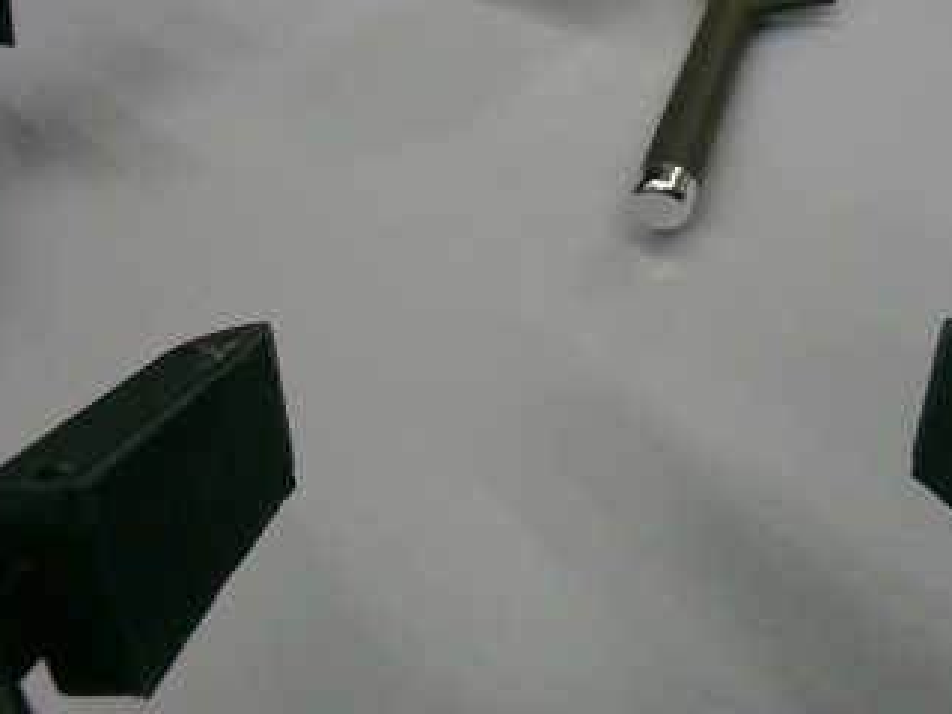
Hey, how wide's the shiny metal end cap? 0.7 in
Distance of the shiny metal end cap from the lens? 7.2 in.
